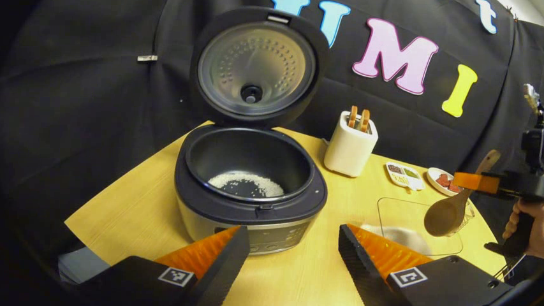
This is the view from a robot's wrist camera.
<question>How far off is pixel (238,180) from whoever took this picture? A rough figure will do.</question>
<answer>421 millimetres</answer>
<question>For this image, determine the depth of pixel (377,78). A rough figure will do.</question>
<answer>694 millimetres</answer>
<question>How much further from the lens than pixel (266,189) is pixel (432,88)? A rough figure will do.</question>
<answer>234 millimetres</answer>
<question>Between pixel (405,14) and pixel (311,71), which is further from where the shot was taken?</question>
<answer>pixel (405,14)</answer>
<question>depth of pixel (291,95)
A rough figure will do.</question>
<answer>383 millimetres</answer>
